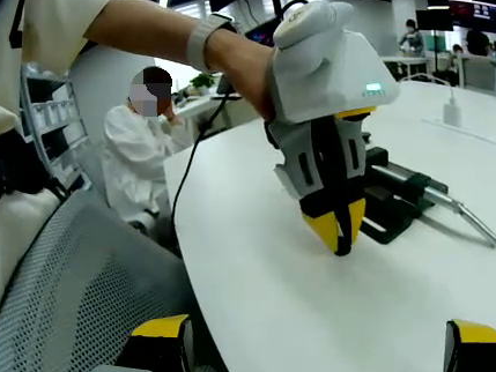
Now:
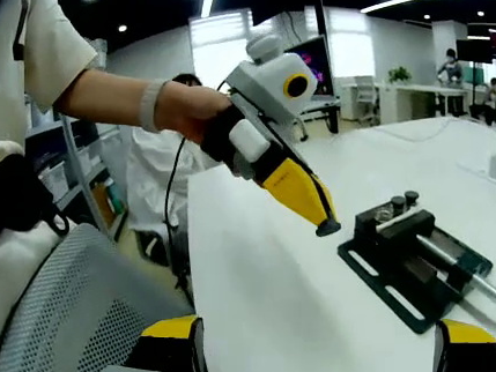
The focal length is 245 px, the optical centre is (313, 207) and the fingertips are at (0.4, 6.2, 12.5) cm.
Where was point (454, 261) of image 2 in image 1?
[405, 179]
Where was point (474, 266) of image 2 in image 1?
[424, 181]
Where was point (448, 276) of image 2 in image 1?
[403, 195]
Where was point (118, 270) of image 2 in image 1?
[113, 229]
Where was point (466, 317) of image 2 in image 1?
[428, 230]
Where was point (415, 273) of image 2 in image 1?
[372, 193]
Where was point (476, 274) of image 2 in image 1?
[429, 188]
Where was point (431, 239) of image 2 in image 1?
[386, 168]
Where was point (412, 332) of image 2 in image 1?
[376, 242]
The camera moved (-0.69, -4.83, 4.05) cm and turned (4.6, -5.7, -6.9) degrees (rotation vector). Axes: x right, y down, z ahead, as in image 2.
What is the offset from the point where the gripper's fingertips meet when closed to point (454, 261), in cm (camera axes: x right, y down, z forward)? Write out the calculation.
Match in image 1: (405, 179)
Lens distortion: too large to triangulate
Depth ≈ 20.7 cm
Right of the camera ≈ 13.8 cm
Down from the camera ≈ 5.3 cm
Offset = (right, down, depth) - fingertips = (13.8, 5.3, 20.7) - (0.4, 6.2, 12.5) = (13.4, -0.9, 8.2) cm
If I closed now, would that point be between the fingertips? no
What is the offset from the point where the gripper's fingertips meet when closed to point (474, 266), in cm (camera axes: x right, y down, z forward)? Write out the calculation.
Match in image 1: (424, 181)
Lens distortion: too large to triangulate
Depth ≈ 19.2 cm
Right of the camera ≈ 15.3 cm
Down from the camera ≈ 5.6 cm
Offset = (right, down, depth) - fingertips = (15.3, 5.6, 19.2) - (0.4, 6.2, 12.5) = (14.9, -0.6, 6.7) cm
If I closed now, would that point be between the fingertips? no
